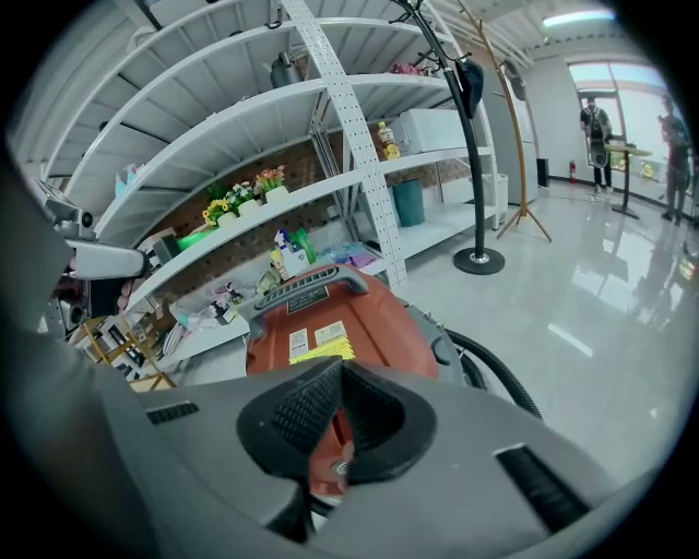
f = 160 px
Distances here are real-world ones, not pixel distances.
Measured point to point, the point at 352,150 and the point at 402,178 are 0.937 m apart.
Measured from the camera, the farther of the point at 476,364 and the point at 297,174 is the point at 297,174.
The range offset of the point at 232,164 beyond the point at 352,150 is 0.295 m.
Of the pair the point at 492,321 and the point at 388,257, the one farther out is the point at 388,257.
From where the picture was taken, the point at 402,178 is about 1.280 m away.
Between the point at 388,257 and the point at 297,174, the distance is 0.927 m.
